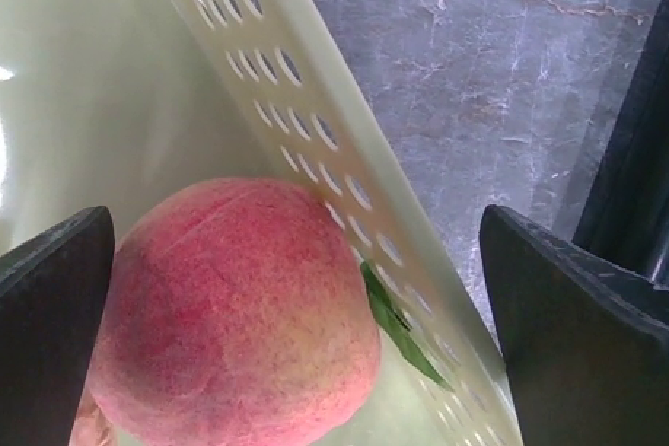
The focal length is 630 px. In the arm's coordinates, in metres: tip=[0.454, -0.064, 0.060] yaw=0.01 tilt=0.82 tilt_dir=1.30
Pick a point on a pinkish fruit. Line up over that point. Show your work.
Pinkish fruit: pixel (236, 353)
Spot straight below the gripper: (296, 223)
Error right in the image ≈ -0.017 m
Error up in the image ≈ -0.022 m
Image right, in the arm's axes = (cos(yaw), sin(yaw)) = (cos(0.01), sin(0.01)) = (1.000, 0.010)
Image up, in the arm's axes = (-sin(yaw), cos(yaw)) = (-0.010, 1.000)
Move = error right · image right + error up · image up = -0.017 · (1.000, 0.010) + (-0.022) · (-0.010, 1.000) = (-0.017, -0.022) m
Target = tip + move = (0.454, -0.064) + (-0.017, -0.022) = (0.437, -0.086) m
Length of the move = √((-0.017)² + (-0.022)²) = 0.028 m
Already lined up (within 0.02 m)? 0.028 ≥ 0.02, so no
